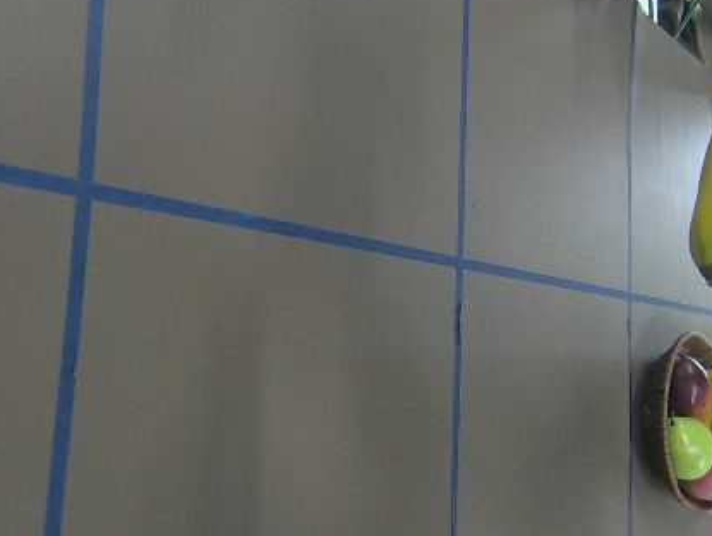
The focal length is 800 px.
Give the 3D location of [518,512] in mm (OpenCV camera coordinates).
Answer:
(159, 240, 803)

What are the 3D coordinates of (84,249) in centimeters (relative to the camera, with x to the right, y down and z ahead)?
(-15.2, -1.0, 43.6)

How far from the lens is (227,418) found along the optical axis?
514mm

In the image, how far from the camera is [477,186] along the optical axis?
766 millimetres

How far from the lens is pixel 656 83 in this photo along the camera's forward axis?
3.755 feet

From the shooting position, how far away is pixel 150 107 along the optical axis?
1.557 ft

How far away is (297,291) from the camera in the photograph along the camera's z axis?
57.0 cm

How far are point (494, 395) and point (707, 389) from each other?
0.436 metres

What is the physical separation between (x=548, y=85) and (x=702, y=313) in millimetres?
557

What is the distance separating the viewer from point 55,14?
1.401 ft

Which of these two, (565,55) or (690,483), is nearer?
(565,55)

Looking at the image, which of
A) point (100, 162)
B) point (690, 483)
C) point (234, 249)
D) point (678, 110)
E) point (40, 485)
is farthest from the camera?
point (678, 110)

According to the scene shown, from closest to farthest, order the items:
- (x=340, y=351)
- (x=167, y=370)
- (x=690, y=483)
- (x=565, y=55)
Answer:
(x=167, y=370)
(x=340, y=351)
(x=565, y=55)
(x=690, y=483)

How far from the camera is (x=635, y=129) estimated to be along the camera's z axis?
1081 mm

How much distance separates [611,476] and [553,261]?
28.4 centimetres

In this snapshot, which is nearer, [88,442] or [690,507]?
[88,442]

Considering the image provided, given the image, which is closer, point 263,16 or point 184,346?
point 184,346

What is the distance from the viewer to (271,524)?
0.542 meters

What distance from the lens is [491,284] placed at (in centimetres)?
77.9

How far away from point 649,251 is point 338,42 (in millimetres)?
650

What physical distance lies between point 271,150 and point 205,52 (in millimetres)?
83

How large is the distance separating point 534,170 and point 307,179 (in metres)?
0.355

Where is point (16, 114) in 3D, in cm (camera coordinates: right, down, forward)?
(-17.9, -8.1, 40.7)
